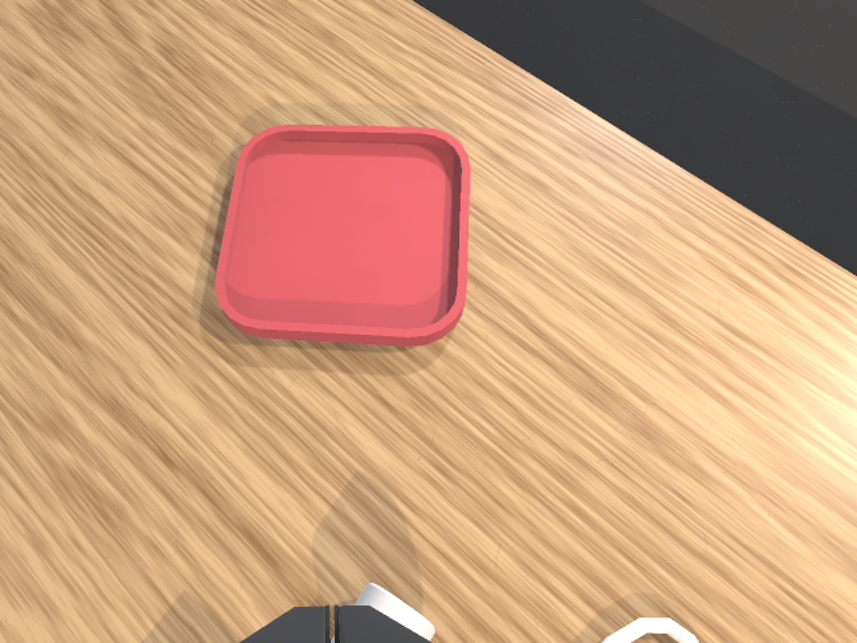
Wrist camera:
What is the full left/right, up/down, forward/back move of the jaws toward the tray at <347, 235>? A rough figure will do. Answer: 0.01 m right, 0.07 m up and 0.26 m forward
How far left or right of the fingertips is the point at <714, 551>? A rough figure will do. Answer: 0.16 m right
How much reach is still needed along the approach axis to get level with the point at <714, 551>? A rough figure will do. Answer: ~0.16 m
